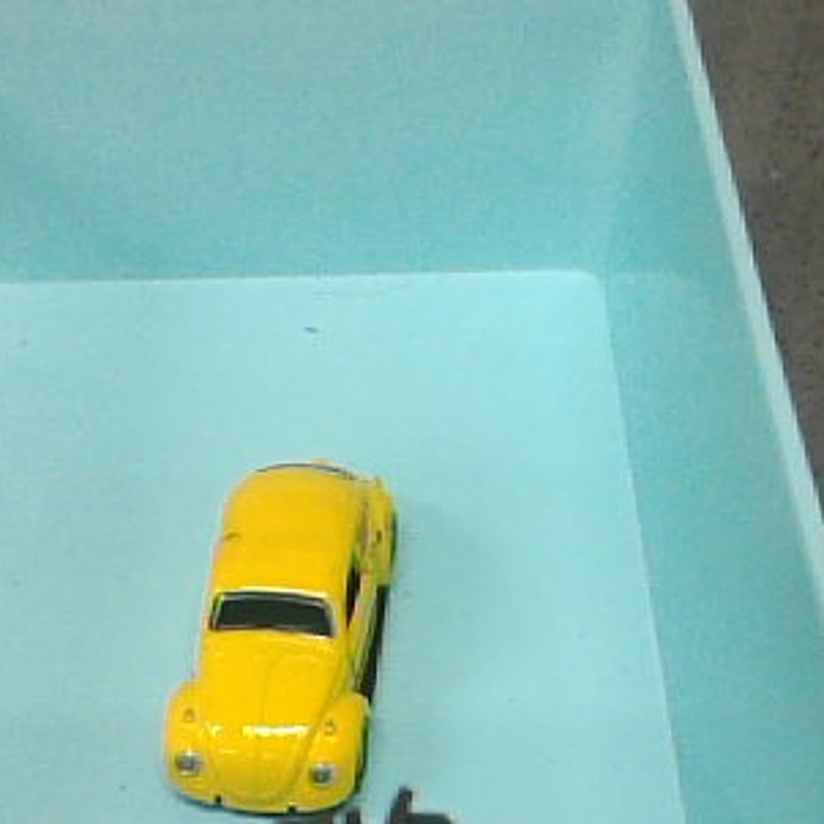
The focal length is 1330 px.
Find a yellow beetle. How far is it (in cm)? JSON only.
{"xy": [266, 729], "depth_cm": 30.4}
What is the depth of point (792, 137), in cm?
49.4
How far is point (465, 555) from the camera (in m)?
0.37
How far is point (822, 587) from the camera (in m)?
0.23
